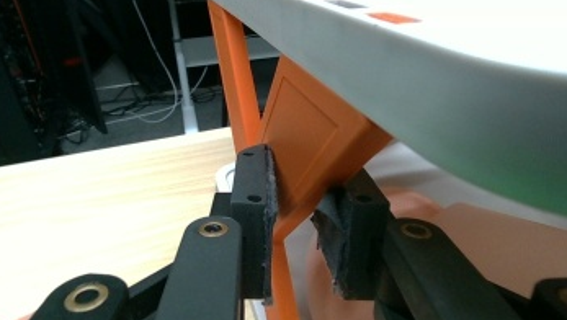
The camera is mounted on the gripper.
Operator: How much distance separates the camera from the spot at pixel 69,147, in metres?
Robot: 1.599m
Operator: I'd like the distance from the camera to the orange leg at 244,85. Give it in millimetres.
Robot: 122mm
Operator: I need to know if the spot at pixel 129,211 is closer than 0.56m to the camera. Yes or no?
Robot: yes
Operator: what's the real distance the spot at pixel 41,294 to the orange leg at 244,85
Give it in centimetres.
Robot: 19.8cm
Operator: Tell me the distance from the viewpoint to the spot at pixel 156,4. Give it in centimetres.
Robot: 174.9cm
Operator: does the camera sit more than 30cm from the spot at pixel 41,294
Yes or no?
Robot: no
